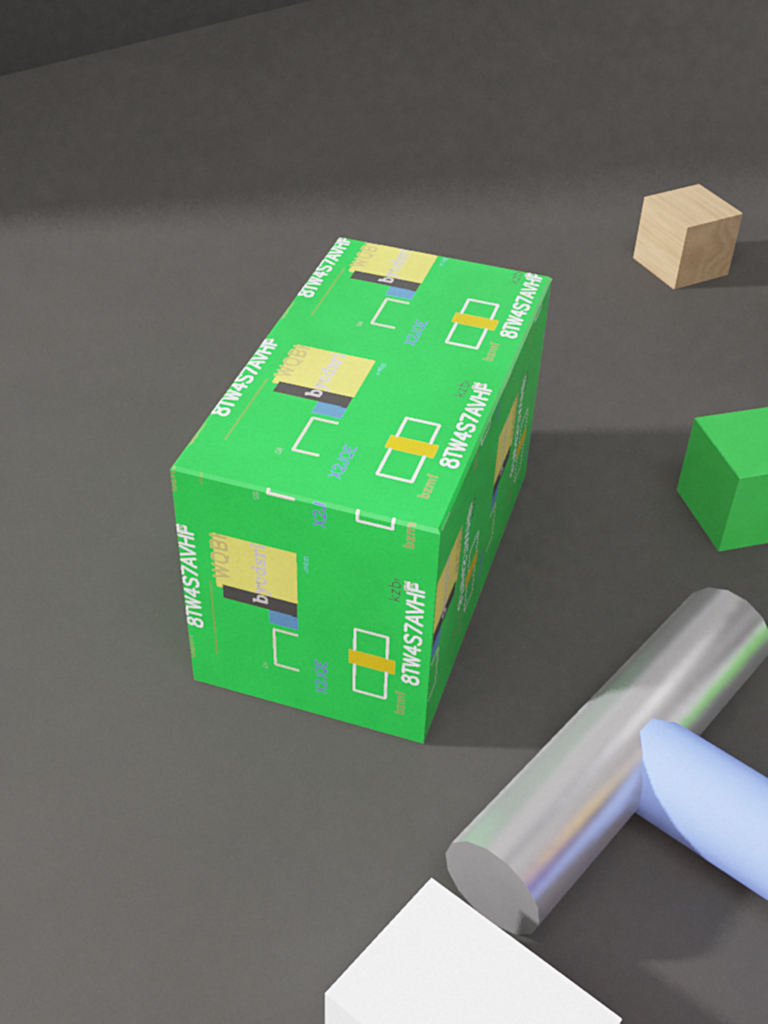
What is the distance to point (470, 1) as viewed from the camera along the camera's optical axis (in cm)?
75.8

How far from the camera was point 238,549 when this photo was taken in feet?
0.98

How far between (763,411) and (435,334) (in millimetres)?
123

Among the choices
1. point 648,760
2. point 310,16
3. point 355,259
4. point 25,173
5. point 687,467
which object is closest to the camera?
point 648,760

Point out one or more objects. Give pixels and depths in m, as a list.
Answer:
- block (687, 236): 0.491 m
- box (361, 485): 0.286 m

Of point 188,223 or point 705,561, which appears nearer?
point 705,561

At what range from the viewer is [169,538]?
384 mm

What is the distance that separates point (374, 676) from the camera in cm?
31.5

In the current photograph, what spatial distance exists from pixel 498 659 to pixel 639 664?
47 millimetres

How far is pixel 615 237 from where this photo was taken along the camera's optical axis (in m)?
0.54

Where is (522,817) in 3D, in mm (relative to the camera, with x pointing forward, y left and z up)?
(279, -32, -70)

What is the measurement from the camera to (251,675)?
0.33 meters

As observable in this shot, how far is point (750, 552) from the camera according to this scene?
38.7cm

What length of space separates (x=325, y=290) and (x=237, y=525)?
0.09 m

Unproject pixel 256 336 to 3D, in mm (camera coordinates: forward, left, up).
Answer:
(471, 49, 68)

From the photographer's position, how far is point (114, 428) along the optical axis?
426 mm

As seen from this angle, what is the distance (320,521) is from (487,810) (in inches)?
3.09
